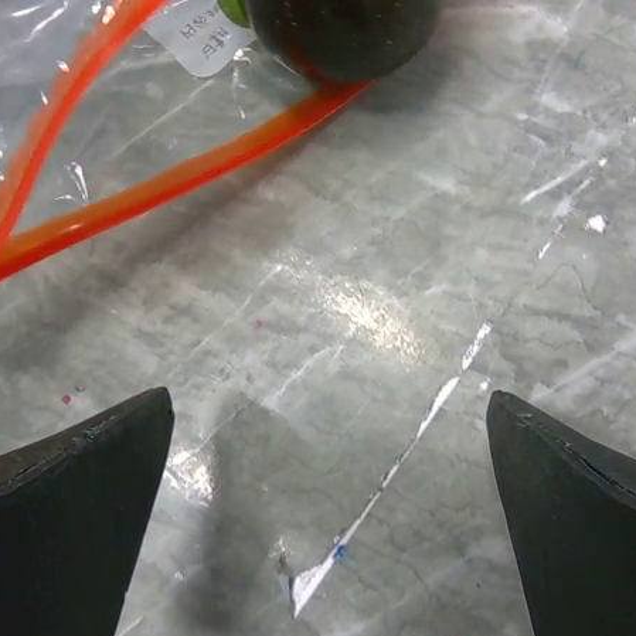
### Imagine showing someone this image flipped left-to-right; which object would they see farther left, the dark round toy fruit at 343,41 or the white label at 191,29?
the dark round toy fruit

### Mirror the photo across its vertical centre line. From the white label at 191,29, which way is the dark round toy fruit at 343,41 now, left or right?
left

